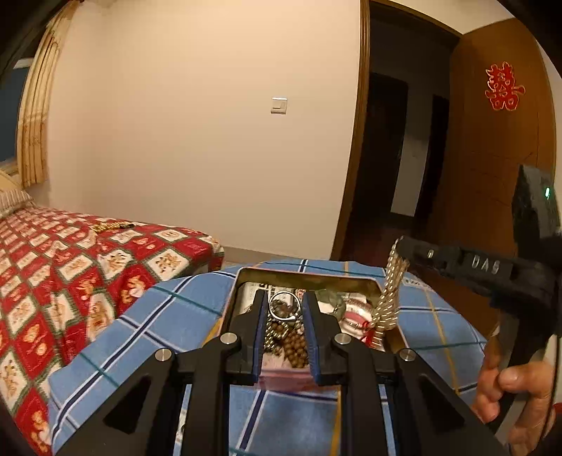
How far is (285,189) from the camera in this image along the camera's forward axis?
1289 mm

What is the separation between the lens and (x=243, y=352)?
0.074 meters

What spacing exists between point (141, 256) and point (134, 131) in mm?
1403

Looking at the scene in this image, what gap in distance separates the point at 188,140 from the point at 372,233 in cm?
216.1

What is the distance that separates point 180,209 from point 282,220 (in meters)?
0.724

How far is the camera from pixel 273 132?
45.09 inches

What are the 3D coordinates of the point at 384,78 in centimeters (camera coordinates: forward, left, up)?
(202.7, -134.7, 219.1)

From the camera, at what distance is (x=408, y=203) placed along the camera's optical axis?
9.135ft

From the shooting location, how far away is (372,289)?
0.987 feet

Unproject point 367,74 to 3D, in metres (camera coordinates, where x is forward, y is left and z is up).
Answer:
(0.913, -0.496, 0.988)

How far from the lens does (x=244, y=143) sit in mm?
1183

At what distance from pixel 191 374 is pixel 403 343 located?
220 mm

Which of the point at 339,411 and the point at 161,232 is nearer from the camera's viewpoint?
the point at 339,411

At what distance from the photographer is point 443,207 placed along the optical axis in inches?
49.29

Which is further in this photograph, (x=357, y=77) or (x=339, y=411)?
(x=357, y=77)

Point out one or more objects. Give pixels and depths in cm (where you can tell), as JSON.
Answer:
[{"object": "pearl strand", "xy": [390, 291]}, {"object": "red patterned bed", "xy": [70, 281]}, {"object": "pink tin", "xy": [309, 280], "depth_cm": 30.4}, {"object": "blue checked cloth", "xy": [169, 316], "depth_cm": 23.9}, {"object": "silver ring", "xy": [281, 316]}]

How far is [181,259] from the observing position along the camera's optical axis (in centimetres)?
40.1

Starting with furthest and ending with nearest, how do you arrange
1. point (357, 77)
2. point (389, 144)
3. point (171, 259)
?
point (389, 144), point (357, 77), point (171, 259)
